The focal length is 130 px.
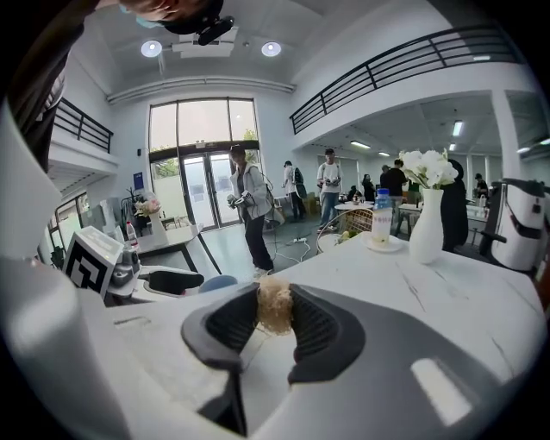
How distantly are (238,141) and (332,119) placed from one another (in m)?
2.847

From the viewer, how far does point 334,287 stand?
0.258 m

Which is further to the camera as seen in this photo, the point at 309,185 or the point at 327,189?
the point at 309,185

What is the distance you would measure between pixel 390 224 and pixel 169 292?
1.973ft

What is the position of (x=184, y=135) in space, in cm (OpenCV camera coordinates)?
(-272.7, -253.7, 306.8)

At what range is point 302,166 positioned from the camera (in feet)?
15.146

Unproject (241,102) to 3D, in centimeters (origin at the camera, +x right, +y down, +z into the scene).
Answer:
(-116.5, -409.2, 353.6)

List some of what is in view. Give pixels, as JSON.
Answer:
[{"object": "brush", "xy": [275, 302]}]

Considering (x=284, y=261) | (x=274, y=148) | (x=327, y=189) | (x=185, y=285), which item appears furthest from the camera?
(x=274, y=148)

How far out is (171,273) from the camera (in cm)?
18.3

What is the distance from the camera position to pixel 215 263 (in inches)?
57.75

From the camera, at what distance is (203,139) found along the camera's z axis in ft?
10.894

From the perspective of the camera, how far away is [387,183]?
2664 mm

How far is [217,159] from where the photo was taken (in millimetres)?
3661

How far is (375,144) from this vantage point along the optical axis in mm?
3904

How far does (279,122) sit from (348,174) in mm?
3954

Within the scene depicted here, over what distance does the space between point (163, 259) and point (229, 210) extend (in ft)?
7.763

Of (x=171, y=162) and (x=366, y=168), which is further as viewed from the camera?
(x=366, y=168)
